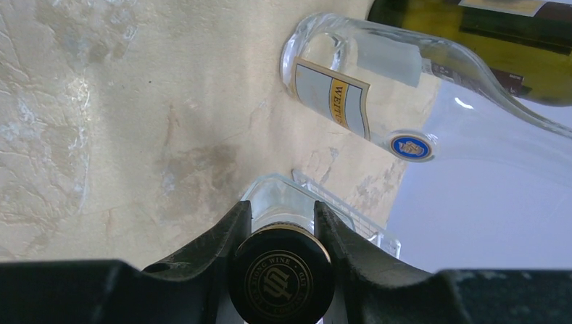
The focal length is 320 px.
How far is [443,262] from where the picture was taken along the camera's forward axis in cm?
66.4

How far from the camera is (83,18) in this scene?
179 millimetres

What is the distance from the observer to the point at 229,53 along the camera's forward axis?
0.825ft

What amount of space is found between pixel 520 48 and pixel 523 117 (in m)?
0.094

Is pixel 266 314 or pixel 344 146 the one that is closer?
pixel 266 314

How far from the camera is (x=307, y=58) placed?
0.949 ft

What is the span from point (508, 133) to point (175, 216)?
26.9cm

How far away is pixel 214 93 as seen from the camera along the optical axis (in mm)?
259

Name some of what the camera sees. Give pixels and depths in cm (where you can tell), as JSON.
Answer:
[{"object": "dark green bottle", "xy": [494, 35], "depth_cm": 25.8}, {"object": "clear labelled bottle", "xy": [350, 85]}, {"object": "wine bottle", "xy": [282, 280], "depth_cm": 9.0}]

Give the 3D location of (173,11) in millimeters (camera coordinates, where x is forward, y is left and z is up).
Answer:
(209, 74, 100)

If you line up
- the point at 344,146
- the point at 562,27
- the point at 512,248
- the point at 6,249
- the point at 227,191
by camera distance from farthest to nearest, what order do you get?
the point at 512,248
the point at 344,146
the point at 227,191
the point at 562,27
the point at 6,249

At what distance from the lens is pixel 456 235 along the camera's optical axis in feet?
2.048

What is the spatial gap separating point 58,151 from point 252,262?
0.181m

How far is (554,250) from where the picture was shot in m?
0.506

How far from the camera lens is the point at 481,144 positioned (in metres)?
0.202

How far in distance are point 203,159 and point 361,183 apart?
0.317 metres

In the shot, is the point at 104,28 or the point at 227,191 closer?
the point at 104,28

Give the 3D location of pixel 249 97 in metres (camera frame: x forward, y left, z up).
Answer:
(0.285, 0.033, 0.058)
